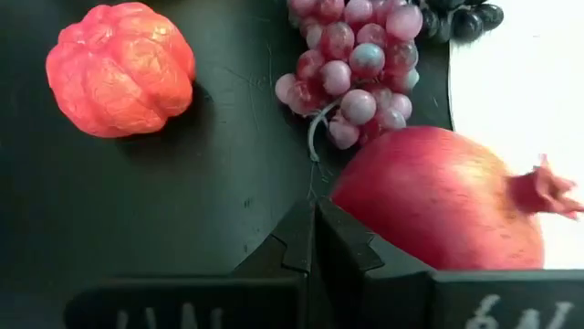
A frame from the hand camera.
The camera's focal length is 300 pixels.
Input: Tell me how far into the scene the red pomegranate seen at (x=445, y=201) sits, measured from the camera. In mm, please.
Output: approximately 94 mm
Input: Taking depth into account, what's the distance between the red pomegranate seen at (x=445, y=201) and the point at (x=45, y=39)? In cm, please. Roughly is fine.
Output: approximately 29 cm
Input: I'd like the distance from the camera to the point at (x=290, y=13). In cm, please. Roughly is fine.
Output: approximately 20 cm
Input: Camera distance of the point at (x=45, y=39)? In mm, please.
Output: approximately 228 mm
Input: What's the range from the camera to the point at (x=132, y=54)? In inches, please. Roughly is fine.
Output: approximately 6 in
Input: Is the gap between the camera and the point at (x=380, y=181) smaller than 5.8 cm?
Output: no
